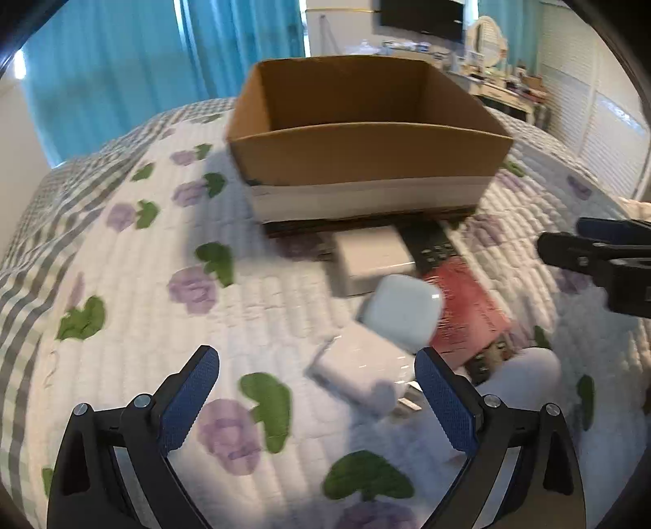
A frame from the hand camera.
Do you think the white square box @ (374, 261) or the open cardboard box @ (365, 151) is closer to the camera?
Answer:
the open cardboard box
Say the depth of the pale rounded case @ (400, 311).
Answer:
14.9 centimeters
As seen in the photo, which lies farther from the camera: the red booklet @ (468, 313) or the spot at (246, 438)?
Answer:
the red booklet @ (468, 313)
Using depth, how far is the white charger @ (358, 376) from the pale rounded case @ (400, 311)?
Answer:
4.8 centimeters
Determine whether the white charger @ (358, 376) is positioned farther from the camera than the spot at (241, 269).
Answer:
no
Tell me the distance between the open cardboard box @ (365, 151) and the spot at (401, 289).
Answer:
9.2 centimeters
